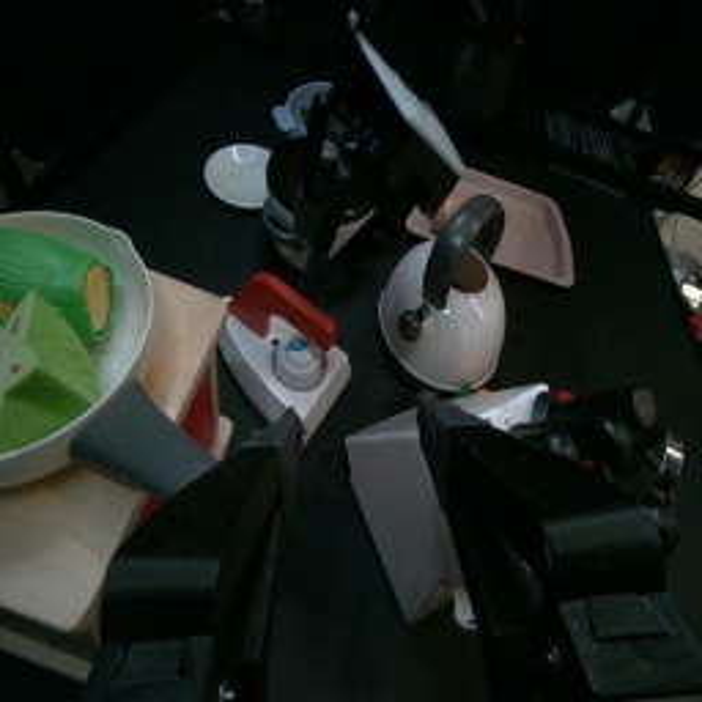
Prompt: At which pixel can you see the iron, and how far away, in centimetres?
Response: <286, 352>, 35.3 cm

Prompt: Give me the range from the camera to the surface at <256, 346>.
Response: Depth: 37.1 cm.

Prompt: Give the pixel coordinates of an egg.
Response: I can't tell, because I don't see any egg.

